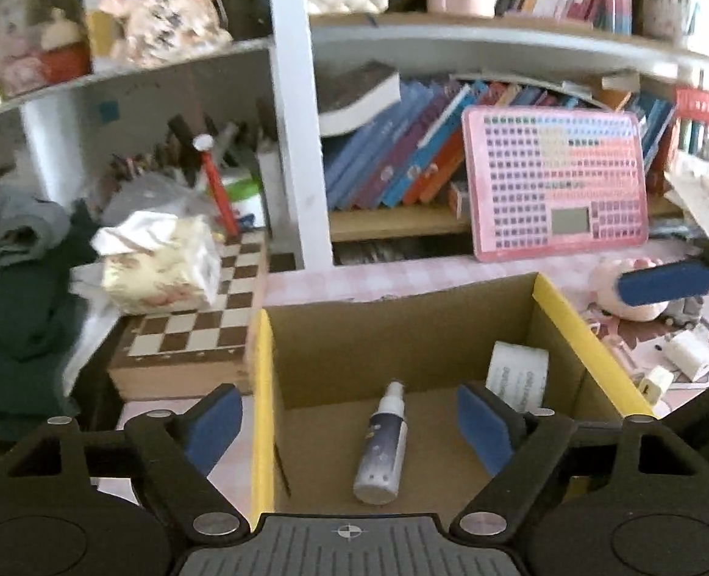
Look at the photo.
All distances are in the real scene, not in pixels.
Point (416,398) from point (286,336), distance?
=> 14 cm
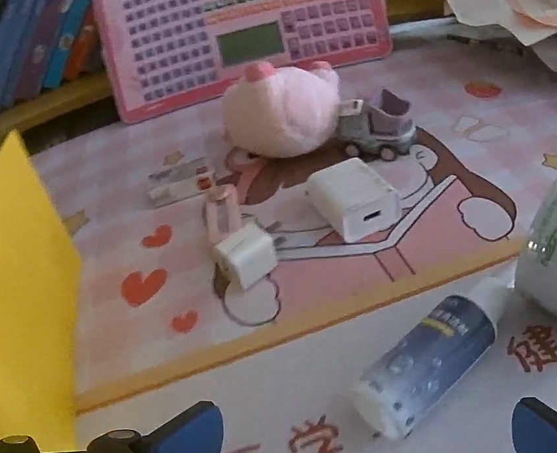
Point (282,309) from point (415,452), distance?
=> 11 cm
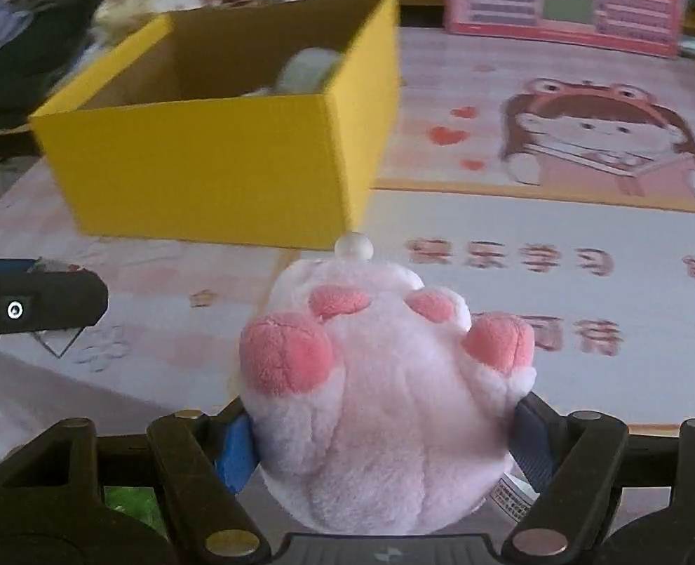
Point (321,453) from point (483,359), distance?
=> 4 cm
